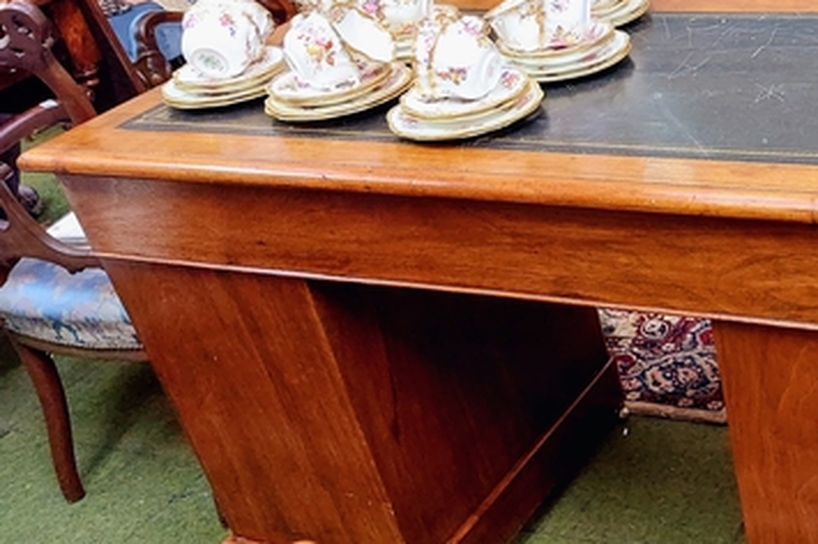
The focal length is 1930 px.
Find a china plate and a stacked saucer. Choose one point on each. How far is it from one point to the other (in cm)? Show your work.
China plate: at (468, 123), depth ≈ 199.9 cm
Stacked saucer: at (466, 114), depth ≈ 199.8 cm
Difference in the image plane ≈ 1.0 cm
Depth difference = 199.9 - 199.8 = 0.1 cm
Distance = sqrt(difference in the image plane^2 + depth difference^2) = sqrt(1.0^2 + 0.1^2) = 1.0 cm
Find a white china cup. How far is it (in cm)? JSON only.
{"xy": [224, 35], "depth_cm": 221.8}
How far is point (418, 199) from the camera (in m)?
1.982
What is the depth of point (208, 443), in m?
2.418
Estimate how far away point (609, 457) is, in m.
2.709
